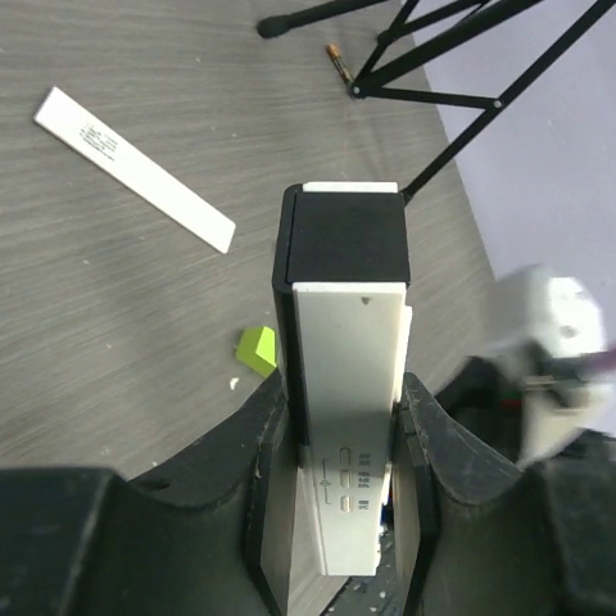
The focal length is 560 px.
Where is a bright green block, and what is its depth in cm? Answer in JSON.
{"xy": [254, 353], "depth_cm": 39.9}
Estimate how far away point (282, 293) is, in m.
0.092
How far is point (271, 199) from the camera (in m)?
0.480
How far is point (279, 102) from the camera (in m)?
0.514
